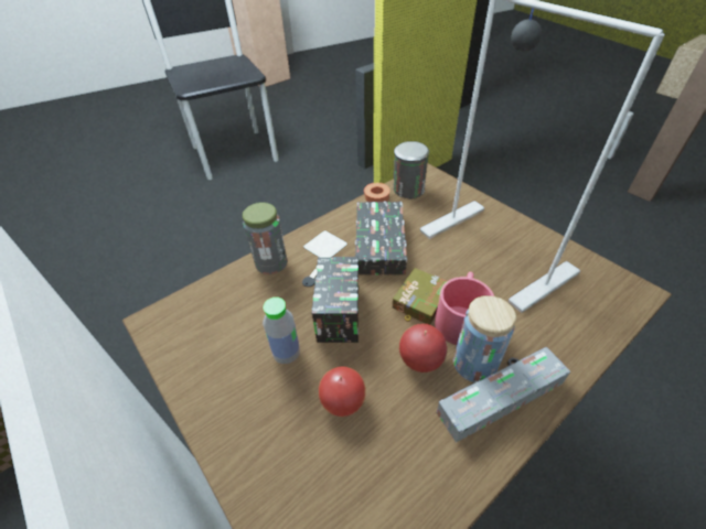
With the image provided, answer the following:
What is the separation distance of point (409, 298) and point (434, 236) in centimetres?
20.1

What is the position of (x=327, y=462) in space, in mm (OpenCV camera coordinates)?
(-35, 264, 544)

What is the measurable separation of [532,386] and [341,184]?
67.08 inches

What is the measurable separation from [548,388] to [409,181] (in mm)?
510

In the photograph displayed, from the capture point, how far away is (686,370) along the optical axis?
1.329 m

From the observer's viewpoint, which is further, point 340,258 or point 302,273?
point 302,273

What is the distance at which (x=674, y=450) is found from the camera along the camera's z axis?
1.158 meters

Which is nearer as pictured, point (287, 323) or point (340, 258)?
point (287, 323)

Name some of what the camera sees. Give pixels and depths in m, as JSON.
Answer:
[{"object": "can", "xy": [410, 170], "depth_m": 0.890}, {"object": "tile", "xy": [325, 245], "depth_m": 0.842}, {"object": "jar", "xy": [484, 337], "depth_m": 0.537}]

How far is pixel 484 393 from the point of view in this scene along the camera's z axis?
0.568 metres

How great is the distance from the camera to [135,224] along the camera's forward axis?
1.958 meters

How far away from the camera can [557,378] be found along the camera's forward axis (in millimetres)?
581

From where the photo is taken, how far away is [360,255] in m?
0.764

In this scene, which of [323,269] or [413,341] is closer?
[413,341]

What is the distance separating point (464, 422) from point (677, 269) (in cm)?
161.5

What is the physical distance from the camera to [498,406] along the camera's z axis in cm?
55.5

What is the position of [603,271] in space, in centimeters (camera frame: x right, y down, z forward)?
(47.5, 1.4, 77.1)

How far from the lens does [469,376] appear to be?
1.993 ft
